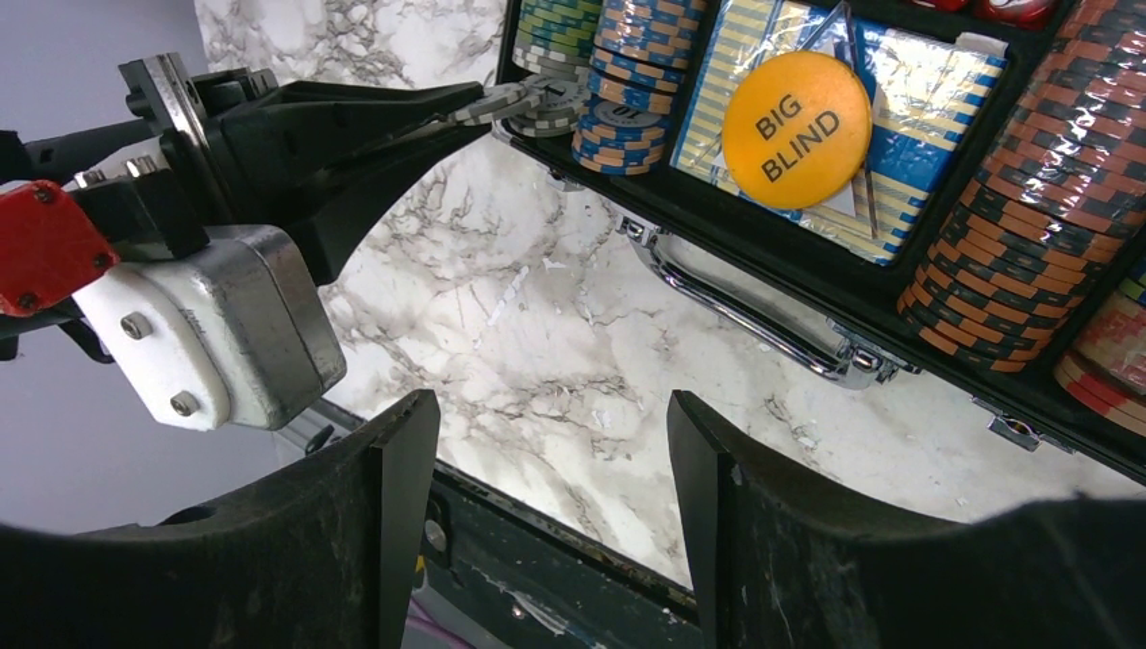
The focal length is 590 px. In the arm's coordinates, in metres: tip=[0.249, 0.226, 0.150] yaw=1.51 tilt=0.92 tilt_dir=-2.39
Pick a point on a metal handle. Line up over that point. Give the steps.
Metal handle: pixel (857, 365)
Spot straight below the gripper: (790, 302)
Offset right in the image: about 0.038 m
Offset up in the image: about -0.011 m
Image right, in the arm's axes = (cos(yaw), sin(yaw)) = (cos(1.51), sin(1.51)) = (0.061, 0.998)
Image up, in the arm's axes = (-sin(yaw), cos(yaw)) = (-0.998, 0.061)
Move = offset right * image right + offset up * image up = 0.038 * (0.061, 0.998) + (-0.011) * (-0.998, 0.061) = (0.013, 0.037) m
Target = tip + move = (0.249, 0.226) + (0.013, 0.037) = (0.262, 0.263) m
Length of the move = sqrt(0.013^2 + 0.037^2) = 0.039 m
Lined up already (within 0.02 m)? 0.039 >= 0.02, so no
